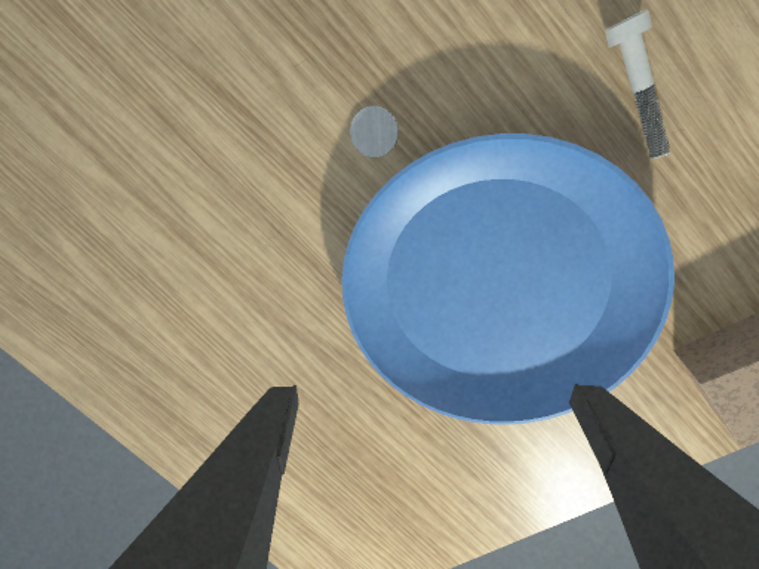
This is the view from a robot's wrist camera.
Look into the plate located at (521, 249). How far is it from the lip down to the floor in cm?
1.5cm.
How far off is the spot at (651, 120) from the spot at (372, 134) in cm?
12.1cm.
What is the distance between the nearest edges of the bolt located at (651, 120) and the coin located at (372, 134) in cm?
9.2cm.
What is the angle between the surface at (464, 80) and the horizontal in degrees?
0°.
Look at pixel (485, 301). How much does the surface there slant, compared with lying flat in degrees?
0°.
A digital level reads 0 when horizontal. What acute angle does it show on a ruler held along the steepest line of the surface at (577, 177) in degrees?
34°.
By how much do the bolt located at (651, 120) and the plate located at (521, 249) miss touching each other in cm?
1.6cm.
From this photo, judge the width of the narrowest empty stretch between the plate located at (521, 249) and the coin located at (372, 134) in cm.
1.9cm.
